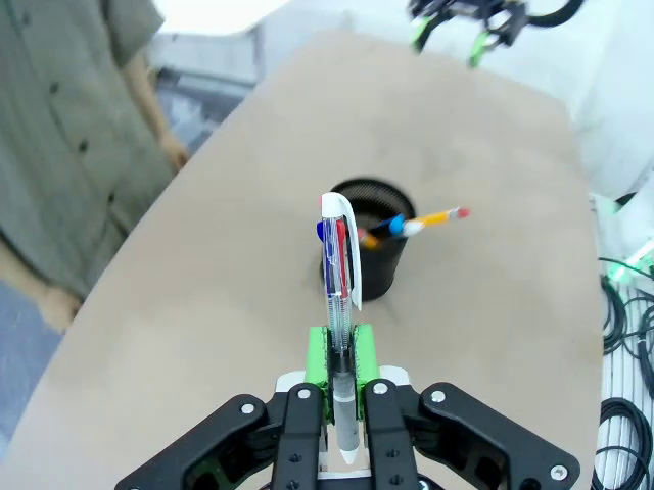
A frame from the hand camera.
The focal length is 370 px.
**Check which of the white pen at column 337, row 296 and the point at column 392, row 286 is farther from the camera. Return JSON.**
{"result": "point at column 392, row 286"}

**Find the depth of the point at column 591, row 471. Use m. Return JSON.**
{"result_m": 0.269}

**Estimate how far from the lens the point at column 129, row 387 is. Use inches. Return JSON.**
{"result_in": 12.1}

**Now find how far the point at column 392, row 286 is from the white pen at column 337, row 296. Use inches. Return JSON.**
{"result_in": 10.5}

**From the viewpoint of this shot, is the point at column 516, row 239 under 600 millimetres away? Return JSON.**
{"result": true}

